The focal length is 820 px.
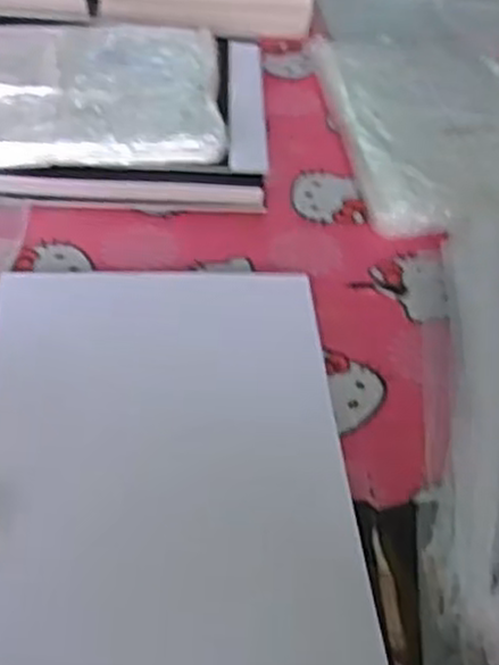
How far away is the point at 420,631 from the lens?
1.645 ft

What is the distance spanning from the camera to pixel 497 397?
560 millimetres

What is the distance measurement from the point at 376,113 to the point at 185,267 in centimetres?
30.2

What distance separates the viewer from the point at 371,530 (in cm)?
55.0

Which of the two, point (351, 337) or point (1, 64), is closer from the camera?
point (351, 337)

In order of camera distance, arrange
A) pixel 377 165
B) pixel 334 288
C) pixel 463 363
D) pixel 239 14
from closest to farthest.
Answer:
pixel 463 363, pixel 334 288, pixel 377 165, pixel 239 14

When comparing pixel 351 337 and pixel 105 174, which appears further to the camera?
pixel 105 174

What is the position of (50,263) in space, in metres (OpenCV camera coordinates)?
(-0.174, -0.061, 0.716)

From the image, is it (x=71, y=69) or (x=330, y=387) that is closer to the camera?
(x=330, y=387)

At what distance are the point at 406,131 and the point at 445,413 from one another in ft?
1.16

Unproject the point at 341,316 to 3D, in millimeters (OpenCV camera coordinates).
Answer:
(78, -13, 694)

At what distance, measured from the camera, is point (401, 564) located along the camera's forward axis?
1.750 ft

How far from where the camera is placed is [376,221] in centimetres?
76.9

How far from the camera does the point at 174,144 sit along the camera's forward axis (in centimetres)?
75.8

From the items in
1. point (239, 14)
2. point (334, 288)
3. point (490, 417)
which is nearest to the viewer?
point (490, 417)

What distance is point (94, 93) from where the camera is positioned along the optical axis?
79.1 centimetres

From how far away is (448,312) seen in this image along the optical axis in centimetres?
67.3

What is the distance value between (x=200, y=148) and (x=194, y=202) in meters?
0.05

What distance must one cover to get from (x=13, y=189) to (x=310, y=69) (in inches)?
15.95

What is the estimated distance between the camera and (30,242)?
72.2 centimetres

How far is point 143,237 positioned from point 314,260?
6.16 inches

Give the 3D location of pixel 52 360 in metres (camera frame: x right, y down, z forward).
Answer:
(-0.150, 0.022, 0.622)

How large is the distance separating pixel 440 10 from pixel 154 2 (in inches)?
15.60
